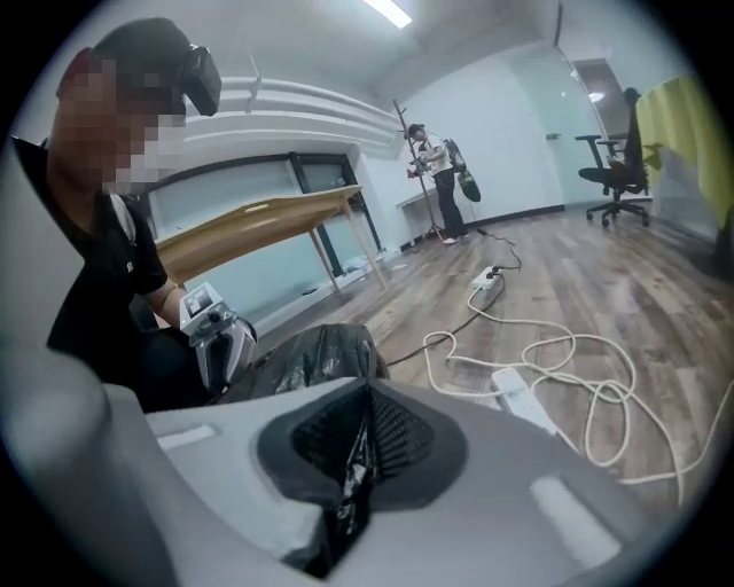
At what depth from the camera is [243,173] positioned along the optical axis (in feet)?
4.885

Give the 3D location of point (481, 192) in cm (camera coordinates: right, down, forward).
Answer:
(181.4, -164.6, 227.0)

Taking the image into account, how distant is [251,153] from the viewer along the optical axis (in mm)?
1418

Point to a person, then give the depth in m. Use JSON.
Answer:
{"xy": [436, 178], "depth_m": 1.831}

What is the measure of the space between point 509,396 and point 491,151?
10.659ft

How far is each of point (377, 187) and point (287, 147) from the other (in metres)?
1.443

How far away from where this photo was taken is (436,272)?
4.034 ft

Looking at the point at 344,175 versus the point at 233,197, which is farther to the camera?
the point at 344,175

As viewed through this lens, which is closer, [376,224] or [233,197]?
[233,197]

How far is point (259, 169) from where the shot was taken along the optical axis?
5.272ft

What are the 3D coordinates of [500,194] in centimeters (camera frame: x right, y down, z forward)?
(205.8, -155.5, 209.3)

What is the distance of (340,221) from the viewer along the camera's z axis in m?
2.361

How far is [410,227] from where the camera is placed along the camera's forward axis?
118.70 inches

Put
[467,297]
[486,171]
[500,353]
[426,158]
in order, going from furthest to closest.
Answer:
1. [486,171]
2. [426,158]
3. [467,297]
4. [500,353]

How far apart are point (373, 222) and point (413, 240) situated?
2.787ft

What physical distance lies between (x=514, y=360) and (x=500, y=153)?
311.6 centimetres

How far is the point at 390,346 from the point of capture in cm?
62.2

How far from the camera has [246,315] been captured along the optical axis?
1.582 m
